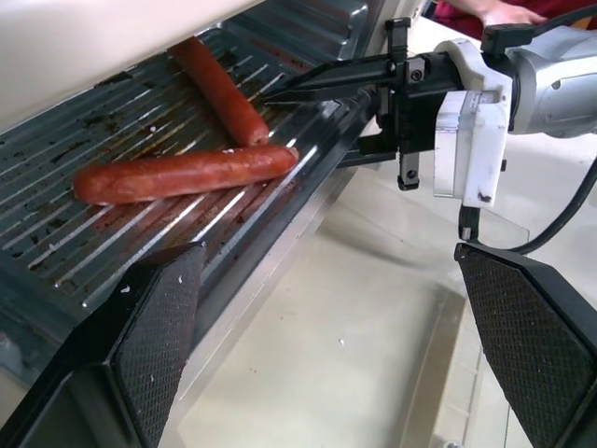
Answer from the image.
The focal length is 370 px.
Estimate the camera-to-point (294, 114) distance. 22.5 centimeters
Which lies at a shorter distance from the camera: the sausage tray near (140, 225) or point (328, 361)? the sausage tray near (140, 225)
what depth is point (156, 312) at 7.0 centimeters
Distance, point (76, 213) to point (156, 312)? 12.9 centimeters
